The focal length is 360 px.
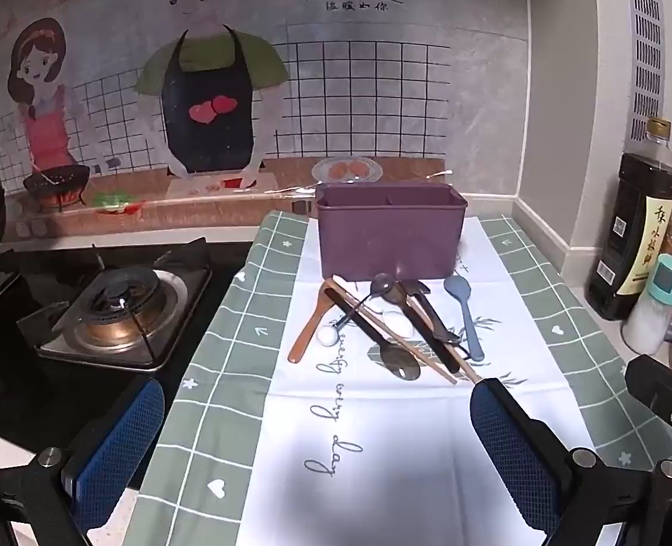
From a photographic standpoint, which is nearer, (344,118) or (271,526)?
(271,526)

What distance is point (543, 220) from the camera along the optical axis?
515 millimetres

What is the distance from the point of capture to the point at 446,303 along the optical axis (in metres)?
0.437

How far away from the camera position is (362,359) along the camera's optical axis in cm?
36.2

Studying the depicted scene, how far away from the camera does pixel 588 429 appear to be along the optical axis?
0.256 meters

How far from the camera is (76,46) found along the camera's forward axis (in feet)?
1.477

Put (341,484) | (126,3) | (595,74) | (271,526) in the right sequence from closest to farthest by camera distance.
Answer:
(271,526) < (341,484) < (595,74) < (126,3)

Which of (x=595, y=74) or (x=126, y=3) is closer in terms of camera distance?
(x=595, y=74)

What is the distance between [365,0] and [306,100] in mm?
194

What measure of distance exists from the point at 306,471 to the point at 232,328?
7.24 inches

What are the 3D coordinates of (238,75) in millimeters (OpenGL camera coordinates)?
(-154, 319, -509)

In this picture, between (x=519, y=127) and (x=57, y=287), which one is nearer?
(x=57, y=287)

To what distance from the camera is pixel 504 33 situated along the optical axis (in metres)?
0.456

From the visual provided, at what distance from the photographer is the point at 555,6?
1.159ft

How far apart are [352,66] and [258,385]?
47.5 centimetres

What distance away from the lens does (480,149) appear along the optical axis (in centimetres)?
56.9

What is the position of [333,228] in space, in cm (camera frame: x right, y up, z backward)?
(-0.3, 5.4, -43.9)

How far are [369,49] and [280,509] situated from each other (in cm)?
59.1

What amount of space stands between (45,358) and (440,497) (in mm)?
453

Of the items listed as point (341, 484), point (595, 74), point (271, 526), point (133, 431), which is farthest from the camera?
point (595, 74)

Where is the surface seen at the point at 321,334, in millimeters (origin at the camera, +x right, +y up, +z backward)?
(-16, -67, -394)

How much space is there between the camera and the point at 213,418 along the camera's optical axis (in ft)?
0.900

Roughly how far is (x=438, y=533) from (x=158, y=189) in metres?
0.673
